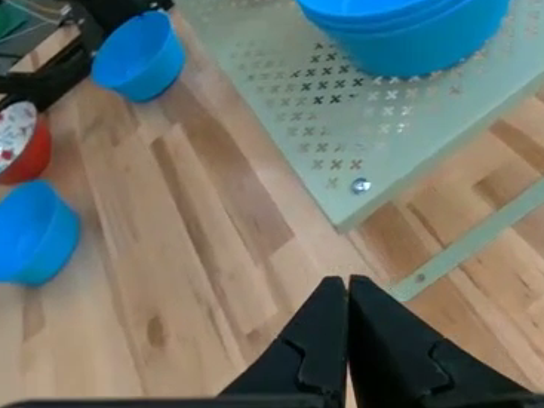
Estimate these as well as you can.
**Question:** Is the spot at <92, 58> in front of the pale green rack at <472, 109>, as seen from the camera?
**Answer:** no

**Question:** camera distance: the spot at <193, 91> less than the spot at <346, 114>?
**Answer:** no

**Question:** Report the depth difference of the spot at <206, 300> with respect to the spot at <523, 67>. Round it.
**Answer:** roughly 20cm

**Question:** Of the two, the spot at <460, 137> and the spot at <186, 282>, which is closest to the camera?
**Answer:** the spot at <460, 137>

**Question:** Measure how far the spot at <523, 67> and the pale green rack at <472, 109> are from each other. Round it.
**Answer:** roughly 3cm

